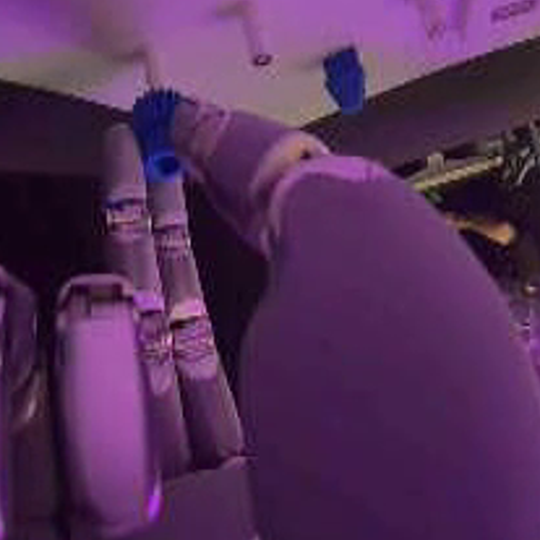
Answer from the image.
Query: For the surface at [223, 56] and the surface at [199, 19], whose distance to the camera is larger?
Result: Between the surface at [223, 56] and the surface at [199, 19], the object deeper in the scene is the surface at [223, 56].
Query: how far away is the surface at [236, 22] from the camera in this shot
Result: The depth of the surface at [236, 22] is 117 millimetres.
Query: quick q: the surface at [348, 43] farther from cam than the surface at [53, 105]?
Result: Yes
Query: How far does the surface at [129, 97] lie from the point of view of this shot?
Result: The distance between the lens and the surface at [129, 97] is 144 millimetres.
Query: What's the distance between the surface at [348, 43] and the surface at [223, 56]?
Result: Straight-line distance, the surface at [348, 43] to the surface at [223, 56]: 62 millimetres.
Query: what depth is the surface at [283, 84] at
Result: In camera coordinates, the surface at [283, 84] has a depth of 180 millimetres.
